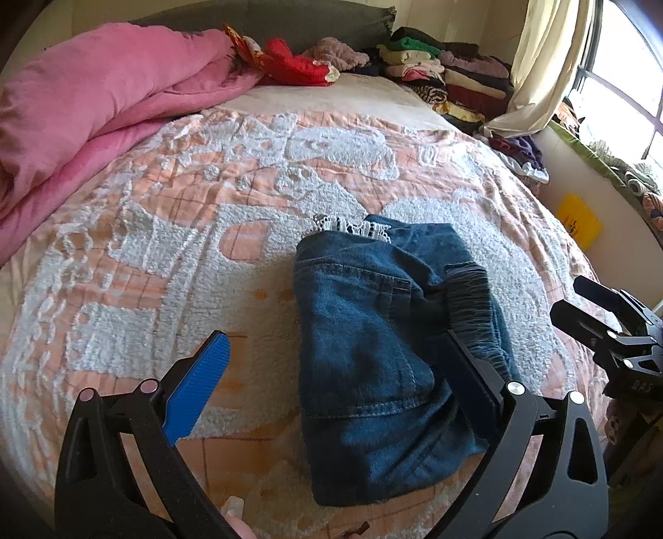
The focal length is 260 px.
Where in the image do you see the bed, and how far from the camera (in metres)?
(124, 265), 0.196 metres

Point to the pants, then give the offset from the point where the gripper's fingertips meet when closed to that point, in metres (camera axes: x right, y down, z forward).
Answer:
(373, 357), offset (0.024, 0.017, 0.006)

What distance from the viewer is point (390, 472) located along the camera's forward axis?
9.2 cm

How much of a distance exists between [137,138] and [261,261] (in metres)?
0.483

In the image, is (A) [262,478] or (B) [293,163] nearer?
(A) [262,478]

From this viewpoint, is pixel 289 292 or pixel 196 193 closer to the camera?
pixel 289 292

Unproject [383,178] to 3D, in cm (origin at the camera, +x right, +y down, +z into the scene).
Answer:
(7.6, -12.6, 35.4)

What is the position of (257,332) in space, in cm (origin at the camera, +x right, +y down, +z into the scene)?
(-5.6, 5.1, 18.3)

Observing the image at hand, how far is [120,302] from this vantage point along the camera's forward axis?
0.567ft

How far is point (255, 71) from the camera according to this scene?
73.4cm

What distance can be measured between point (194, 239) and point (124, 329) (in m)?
0.115

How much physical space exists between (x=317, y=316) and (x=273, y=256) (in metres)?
0.100

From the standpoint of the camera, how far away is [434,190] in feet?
1.190

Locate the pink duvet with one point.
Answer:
(91,104)

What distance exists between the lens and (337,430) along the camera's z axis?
0.361 ft

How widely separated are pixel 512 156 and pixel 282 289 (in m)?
1.568

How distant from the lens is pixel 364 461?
0.319 feet

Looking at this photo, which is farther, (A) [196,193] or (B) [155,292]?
(A) [196,193]

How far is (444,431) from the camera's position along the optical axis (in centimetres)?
11.1

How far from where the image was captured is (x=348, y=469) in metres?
0.097
